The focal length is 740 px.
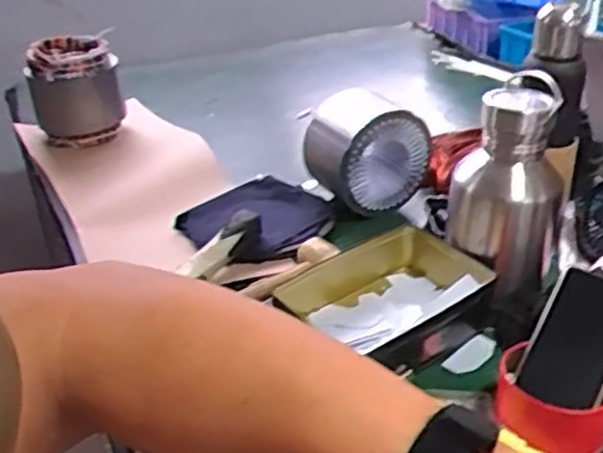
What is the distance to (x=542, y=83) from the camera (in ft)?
2.640

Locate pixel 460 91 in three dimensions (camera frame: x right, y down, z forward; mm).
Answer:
(308, -261, 1433)

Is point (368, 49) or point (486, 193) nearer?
point (486, 193)

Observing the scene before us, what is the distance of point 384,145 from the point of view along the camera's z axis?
3.287ft

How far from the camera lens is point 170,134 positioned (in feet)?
4.188

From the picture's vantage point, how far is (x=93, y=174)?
128.8 centimetres

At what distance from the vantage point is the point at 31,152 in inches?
51.87

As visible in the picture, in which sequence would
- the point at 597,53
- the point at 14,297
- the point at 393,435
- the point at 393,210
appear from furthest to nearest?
the point at 393,210 > the point at 597,53 > the point at 14,297 > the point at 393,435

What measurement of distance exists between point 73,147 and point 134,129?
0.111m

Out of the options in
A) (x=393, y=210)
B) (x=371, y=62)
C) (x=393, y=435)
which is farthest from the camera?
(x=371, y=62)

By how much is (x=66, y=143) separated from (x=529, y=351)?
35.89 inches

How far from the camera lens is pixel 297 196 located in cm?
105.6

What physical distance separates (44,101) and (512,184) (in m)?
0.841

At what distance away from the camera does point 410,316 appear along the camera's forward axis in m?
0.811

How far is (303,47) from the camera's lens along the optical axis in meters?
1.686

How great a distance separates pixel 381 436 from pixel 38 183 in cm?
108.1

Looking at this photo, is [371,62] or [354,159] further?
[371,62]

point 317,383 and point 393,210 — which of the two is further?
point 393,210

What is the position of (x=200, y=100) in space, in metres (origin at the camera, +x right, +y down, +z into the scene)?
(-0.200, -0.250, 1.473)

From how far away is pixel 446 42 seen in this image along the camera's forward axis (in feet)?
5.616

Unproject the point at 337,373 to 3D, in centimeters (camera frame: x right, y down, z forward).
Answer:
(1.5, 5.9, 29.6)

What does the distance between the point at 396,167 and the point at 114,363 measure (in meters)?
0.774

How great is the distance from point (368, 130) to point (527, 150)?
244mm
